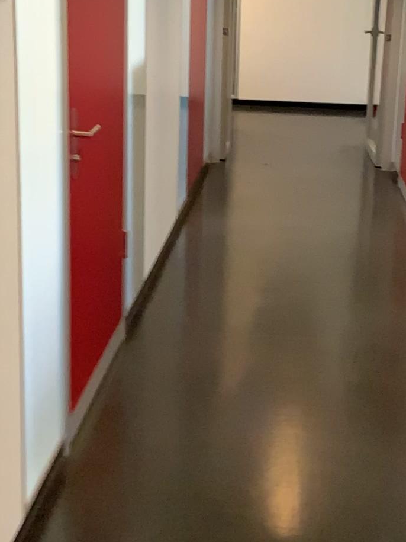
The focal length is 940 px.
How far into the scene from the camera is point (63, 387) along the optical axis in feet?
9.83

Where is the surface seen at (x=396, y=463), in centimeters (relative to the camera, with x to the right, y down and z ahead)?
(64, 63, 317)

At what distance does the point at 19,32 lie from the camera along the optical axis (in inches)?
97.4

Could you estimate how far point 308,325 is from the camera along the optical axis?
14.2 feet

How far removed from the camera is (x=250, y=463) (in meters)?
3.17

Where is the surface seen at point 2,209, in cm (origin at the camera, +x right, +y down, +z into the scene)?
(-48, -15, 228)

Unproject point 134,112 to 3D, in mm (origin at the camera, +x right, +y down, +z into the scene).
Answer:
(-286, -663, 3928)

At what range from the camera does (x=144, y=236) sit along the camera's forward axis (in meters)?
4.39

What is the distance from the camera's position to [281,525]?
9.28ft

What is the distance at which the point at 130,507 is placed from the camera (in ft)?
9.56

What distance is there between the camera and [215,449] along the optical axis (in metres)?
3.25

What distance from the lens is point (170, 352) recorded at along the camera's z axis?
4.04 m
